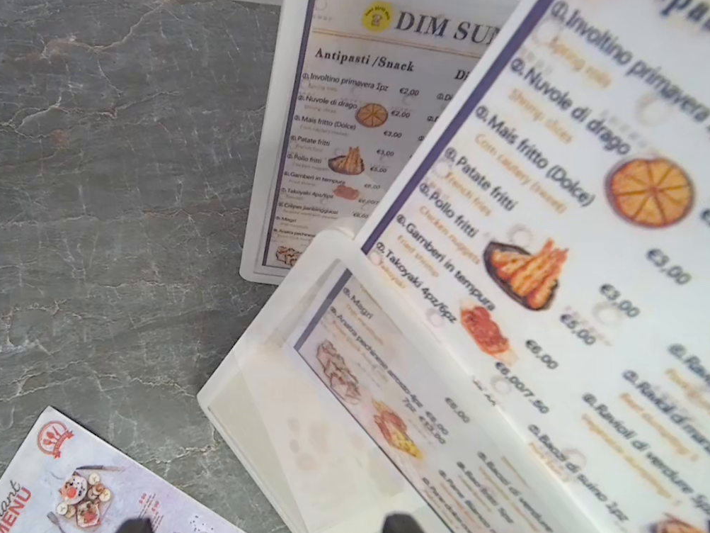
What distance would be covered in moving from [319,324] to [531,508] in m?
0.094

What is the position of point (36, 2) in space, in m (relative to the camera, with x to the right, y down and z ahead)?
(-0.288, -0.225, 0.387)

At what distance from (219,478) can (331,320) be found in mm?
190

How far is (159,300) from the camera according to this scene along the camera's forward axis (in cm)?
34.2

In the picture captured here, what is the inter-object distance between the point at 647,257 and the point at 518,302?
33mm

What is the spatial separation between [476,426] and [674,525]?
54 millimetres

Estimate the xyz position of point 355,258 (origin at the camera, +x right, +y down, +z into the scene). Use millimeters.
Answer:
(-1, -3, 173)

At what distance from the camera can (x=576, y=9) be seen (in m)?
0.132

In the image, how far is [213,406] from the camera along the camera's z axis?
315mm

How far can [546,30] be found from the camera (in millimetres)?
136

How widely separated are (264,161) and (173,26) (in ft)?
0.776

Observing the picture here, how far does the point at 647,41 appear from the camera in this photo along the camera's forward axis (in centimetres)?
12.8

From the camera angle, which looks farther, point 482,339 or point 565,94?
point 482,339

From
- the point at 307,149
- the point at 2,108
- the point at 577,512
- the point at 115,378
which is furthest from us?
the point at 2,108

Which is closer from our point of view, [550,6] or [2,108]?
[550,6]

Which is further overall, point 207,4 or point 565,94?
point 207,4

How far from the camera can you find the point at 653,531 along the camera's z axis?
0.157 meters

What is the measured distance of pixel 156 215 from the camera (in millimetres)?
362

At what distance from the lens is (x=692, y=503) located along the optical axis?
0.492 feet

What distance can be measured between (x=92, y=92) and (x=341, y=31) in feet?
0.882

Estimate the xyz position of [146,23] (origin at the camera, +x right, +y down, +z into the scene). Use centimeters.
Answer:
(-19.3, -20.9, 41.3)

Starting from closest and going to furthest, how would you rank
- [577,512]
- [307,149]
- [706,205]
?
[706,205] < [577,512] < [307,149]

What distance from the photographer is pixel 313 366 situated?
0.218 m
